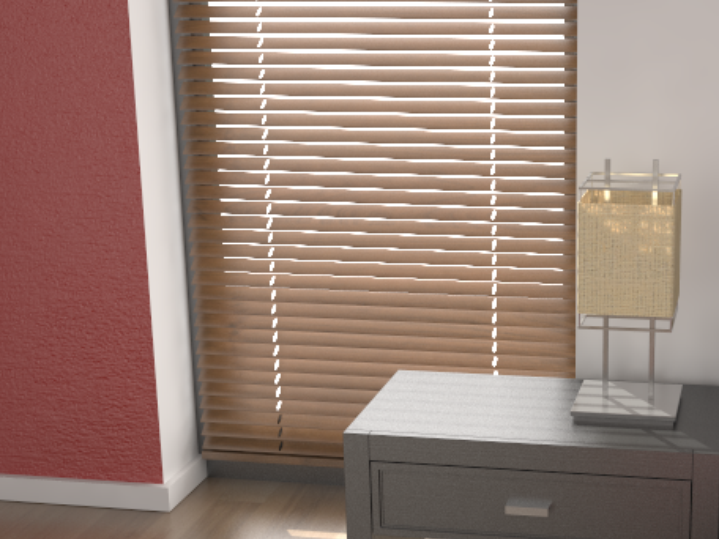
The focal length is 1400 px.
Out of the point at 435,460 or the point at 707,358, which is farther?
the point at 707,358

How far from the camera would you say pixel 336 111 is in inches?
127

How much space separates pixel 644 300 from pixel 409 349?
0.88 meters

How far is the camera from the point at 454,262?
3234 mm

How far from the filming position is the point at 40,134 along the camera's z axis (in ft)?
10.7

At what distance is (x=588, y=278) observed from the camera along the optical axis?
2.57m

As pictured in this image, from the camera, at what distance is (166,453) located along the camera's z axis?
3397 millimetres

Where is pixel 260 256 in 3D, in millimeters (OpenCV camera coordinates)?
(-231, -31, 3369)

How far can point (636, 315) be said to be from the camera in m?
2.56

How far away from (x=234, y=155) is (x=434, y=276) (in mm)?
547

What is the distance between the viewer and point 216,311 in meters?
3.43

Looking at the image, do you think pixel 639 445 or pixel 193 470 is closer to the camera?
pixel 639 445

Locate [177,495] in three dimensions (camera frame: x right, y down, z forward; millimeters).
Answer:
(-433, 544, 3416)

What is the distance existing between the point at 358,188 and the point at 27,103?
0.76 meters

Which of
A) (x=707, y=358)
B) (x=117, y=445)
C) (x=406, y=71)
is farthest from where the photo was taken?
(x=117, y=445)

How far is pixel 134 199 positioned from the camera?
3239 mm

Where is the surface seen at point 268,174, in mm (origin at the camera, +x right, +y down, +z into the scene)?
(-210, -224, 3340)

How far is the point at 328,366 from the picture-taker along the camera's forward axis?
3.40m

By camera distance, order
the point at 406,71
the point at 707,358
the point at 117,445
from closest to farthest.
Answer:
the point at 707,358, the point at 406,71, the point at 117,445

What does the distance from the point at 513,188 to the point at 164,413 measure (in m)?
0.99

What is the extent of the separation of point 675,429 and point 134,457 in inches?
55.2

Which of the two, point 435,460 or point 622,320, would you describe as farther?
point 622,320

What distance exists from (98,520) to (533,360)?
42.7 inches
